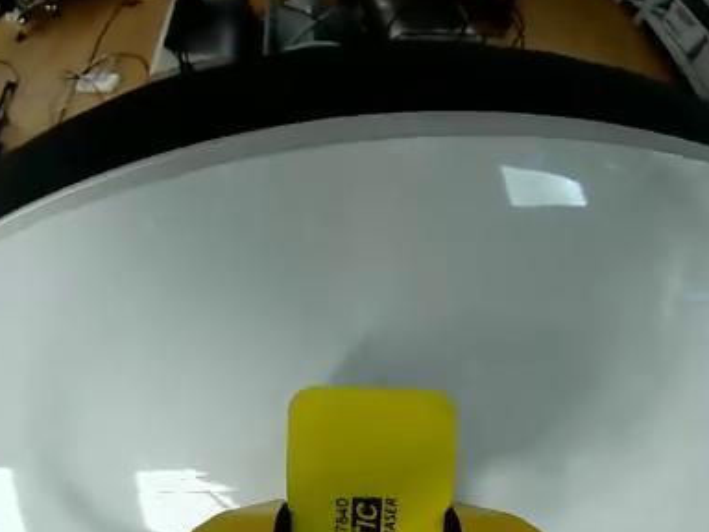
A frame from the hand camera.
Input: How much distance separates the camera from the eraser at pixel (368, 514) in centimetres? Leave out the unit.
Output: 8.7
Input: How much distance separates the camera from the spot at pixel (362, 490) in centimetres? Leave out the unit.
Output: 9.0
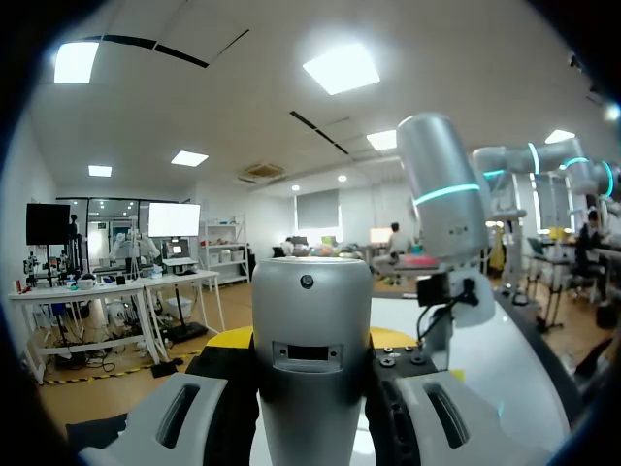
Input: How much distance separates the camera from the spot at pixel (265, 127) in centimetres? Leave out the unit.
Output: 255.7
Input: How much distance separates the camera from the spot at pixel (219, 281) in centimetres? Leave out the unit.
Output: 426.8
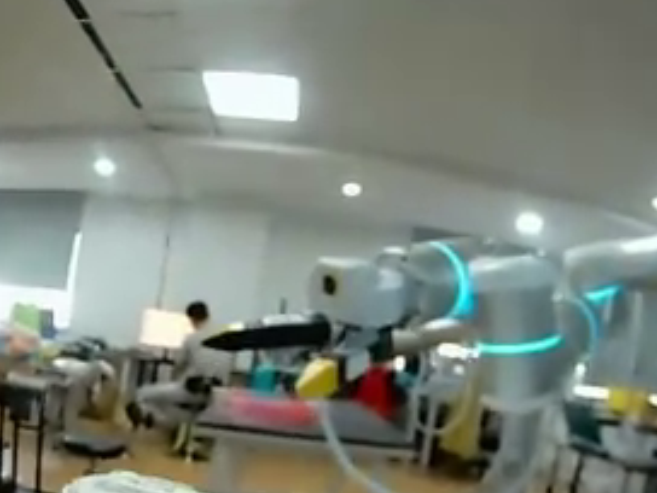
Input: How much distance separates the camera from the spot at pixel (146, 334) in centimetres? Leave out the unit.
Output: 440.1
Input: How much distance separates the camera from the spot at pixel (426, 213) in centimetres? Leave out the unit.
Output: 506.0
